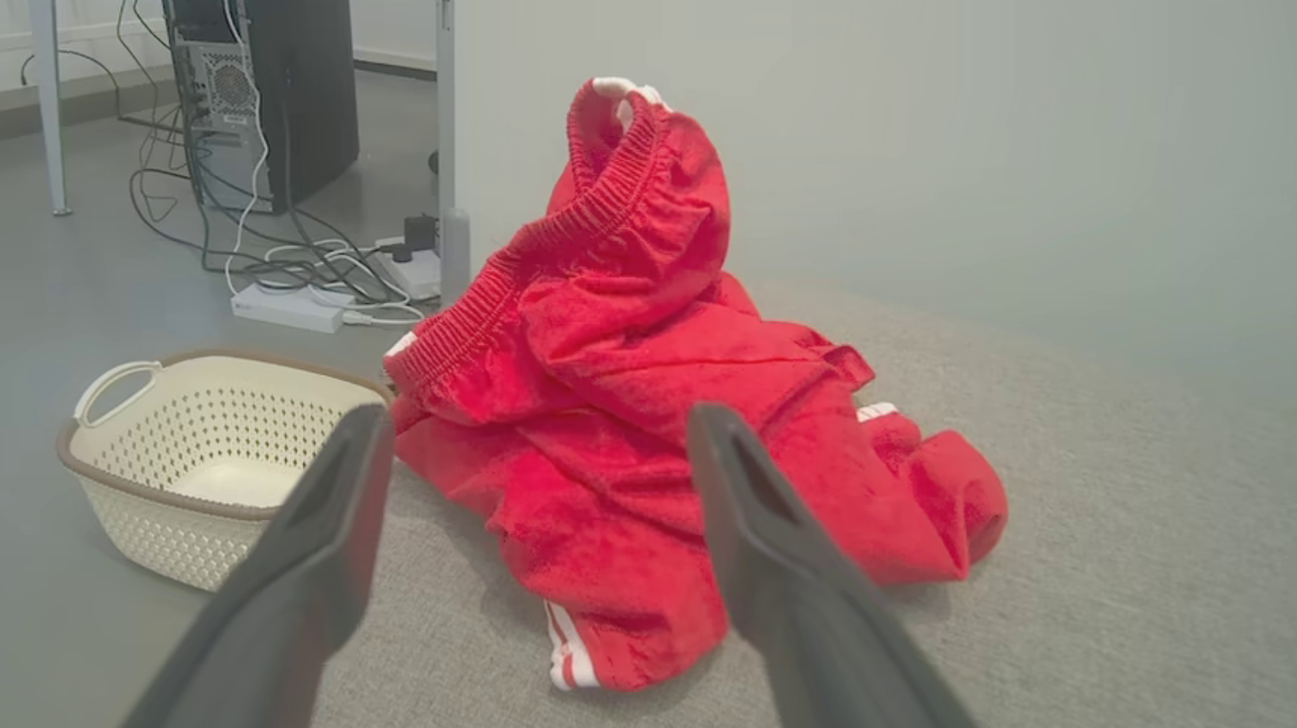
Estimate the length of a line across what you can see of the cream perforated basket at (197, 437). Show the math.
True span ≈ 25.8 cm
Opposite edges: (108, 535), (270, 358)
Span in pixels = √((270 - 108)² + (535 - 358)²) = 240 px
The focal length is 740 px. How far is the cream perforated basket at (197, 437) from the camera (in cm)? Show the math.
Distance = focal length × true span / span in pixels = 740 × 25.8 / 240 = 79.5 cm
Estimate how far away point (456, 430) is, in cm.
30.8
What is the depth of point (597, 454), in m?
0.268
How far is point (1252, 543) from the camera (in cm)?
30.8
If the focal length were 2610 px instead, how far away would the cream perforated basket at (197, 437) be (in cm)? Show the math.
Distance = focal length × true span / span in pixels = 2610 × 25.8 / 240 = 280.6 cm
